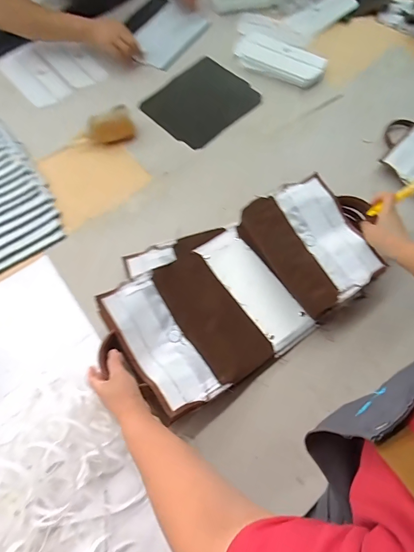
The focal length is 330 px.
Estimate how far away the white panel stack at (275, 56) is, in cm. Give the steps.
Opposite edges: (237, 43), (322, 76)
Real span parallel to the image plane ≈ 23.5 cm
Apparent span = √((322 − 237)² + (76 − 43)²) = 91 px
Depth = focal length × real span / apparent span = 330 × 23.5 / 91 = 85.2 cm
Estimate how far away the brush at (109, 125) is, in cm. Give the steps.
Opposite edges: (76, 140), (131, 117)
Real span parallel to the image plane ≈ 13.5 cm
Apparent span = √((131 − 76)² + (140 − 117)²) = 60 px
Depth = focal length × real span / apparent span = 330 × 13.5 / 60 = 74.2 cm
